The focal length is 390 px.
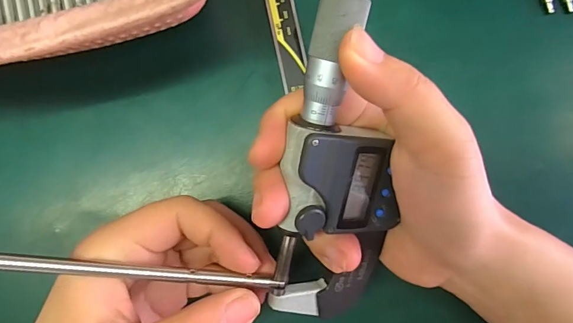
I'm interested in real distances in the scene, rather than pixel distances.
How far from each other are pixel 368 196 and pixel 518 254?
65 millimetres

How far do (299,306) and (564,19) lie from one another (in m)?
0.233

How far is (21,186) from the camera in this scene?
9.65 inches

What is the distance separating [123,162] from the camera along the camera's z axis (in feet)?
0.815

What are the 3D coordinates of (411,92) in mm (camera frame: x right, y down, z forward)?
(42, -23, 124)

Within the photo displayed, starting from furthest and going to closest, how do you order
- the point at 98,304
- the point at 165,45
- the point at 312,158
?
the point at 165,45 → the point at 98,304 → the point at 312,158

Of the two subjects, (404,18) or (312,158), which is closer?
(312,158)

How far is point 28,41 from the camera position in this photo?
0.518 feet

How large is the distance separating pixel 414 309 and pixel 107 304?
6.44 inches

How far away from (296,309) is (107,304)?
7.6 cm

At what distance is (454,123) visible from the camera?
12.6 cm

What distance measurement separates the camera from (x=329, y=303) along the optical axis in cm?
18.4

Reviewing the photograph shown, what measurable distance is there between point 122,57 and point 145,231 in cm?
10.9

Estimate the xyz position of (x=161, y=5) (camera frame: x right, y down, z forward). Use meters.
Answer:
(-0.049, -0.062, 0.157)

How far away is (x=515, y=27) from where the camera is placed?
8.89 inches

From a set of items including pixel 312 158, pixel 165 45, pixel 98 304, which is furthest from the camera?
pixel 165 45

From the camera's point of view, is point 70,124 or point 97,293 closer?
point 97,293

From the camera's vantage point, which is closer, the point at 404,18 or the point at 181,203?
the point at 181,203

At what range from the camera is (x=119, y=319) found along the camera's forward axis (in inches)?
6.38

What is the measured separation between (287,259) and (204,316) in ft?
0.125

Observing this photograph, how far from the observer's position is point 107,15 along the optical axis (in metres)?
0.157

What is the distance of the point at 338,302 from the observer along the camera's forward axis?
0.609ft

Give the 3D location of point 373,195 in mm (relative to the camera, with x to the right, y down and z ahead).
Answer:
(37, 14, 158)
